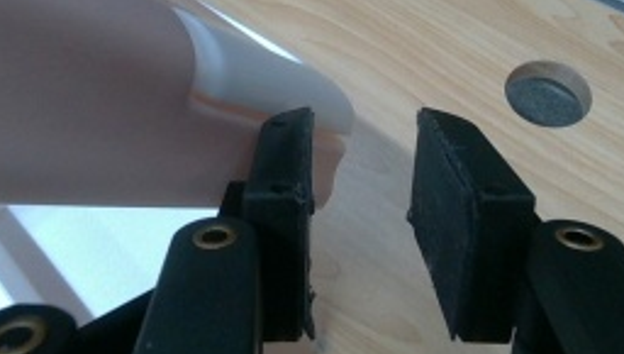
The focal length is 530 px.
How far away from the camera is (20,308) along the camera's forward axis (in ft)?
0.205

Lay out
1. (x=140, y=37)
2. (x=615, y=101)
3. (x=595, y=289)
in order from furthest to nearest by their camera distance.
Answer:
(x=615, y=101) → (x=140, y=37) → (x=595, y=289)

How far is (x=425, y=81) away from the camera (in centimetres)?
33.2

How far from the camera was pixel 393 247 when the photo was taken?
287mm

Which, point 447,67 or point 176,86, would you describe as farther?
point 447,67

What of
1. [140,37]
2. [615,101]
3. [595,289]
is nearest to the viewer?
[595,289]

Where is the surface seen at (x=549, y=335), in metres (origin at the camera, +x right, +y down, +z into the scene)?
(0.030, 0.020, 0.069)

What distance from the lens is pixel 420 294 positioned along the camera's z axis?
27.5 cm

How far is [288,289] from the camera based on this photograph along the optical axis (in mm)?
79

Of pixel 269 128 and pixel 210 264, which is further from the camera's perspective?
pixel 269 128

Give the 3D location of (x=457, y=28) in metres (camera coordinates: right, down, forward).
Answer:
(0.098, -0.100, 0.349)

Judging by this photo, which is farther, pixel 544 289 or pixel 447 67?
pixel 447 67

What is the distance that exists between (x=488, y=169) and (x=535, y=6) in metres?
0.318

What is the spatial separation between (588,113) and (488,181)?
27.3cm

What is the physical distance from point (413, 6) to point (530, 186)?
0.494 ft

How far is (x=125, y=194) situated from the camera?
0.099m

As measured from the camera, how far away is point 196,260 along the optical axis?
0.067m

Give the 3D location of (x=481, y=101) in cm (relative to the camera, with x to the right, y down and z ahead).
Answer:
(10.4, -4.7, 32.2)

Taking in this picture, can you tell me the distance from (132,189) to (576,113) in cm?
29.2

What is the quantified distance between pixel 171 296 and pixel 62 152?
3.7 cm

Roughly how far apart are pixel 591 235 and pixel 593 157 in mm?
257

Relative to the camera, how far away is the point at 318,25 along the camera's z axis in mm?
362

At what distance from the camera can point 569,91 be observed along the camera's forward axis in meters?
0.324
